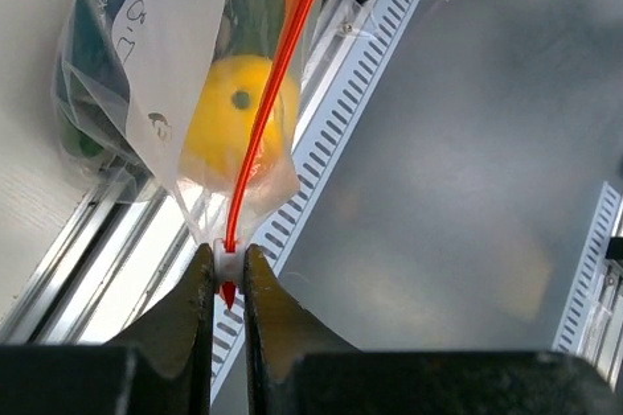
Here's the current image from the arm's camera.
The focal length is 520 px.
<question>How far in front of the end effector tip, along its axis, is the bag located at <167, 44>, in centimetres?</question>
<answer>In the gripper's forward direction, the gap from the tips to the bag located at <167, 44> measures 6.6 cm.</answer>
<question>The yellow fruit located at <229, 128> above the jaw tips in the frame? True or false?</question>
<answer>True.</answer>
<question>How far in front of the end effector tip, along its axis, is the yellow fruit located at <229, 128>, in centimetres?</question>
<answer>In the gripper's forward direction, the gap from the tips to the yellow fruit located at <229, 128> measures 3.5 cm.</answer>
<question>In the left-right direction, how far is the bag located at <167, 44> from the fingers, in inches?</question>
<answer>The left/right gap between the gripper fingers and the bag located at <167, 44> measures 0.8 in left.</answer>
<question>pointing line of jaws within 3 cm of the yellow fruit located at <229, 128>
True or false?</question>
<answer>True</answer>
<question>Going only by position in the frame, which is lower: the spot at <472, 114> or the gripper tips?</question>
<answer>In the frame, the gripper tips appear lower than the spot at <472, 114>.</answer>
